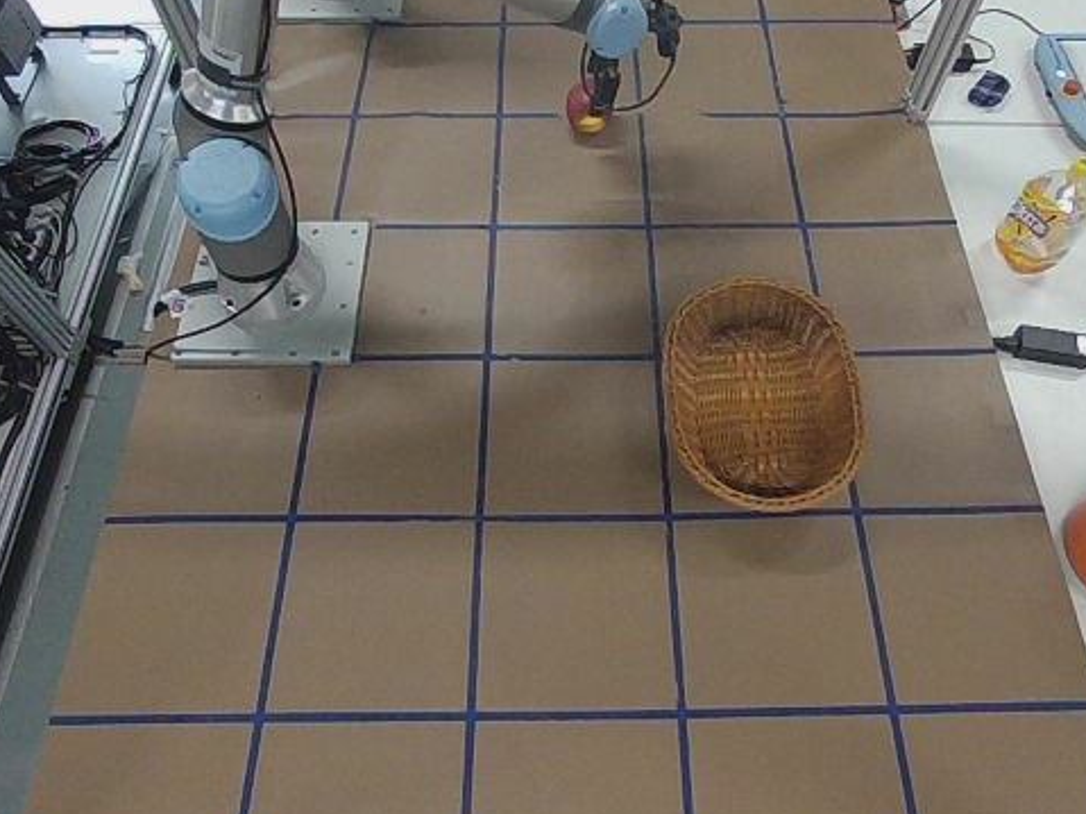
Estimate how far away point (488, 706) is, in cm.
95.1
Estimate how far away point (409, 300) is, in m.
1.226
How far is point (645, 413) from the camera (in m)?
1.131
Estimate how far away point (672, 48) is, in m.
1.218
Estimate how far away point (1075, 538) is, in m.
1.101
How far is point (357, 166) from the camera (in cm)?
135.8
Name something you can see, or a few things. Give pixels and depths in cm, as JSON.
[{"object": "small dark blue pouch", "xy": [989, 91], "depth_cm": 152.0}, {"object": "black power adapter", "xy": [1048, 345], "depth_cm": 125.2}, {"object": "yellow juice bottle", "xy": [1048, 214], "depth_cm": 125.7}, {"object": "woven wicker basket", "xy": [765, 395], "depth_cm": 112.7}]
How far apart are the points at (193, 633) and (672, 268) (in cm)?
80.9
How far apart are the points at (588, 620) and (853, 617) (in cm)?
31.6
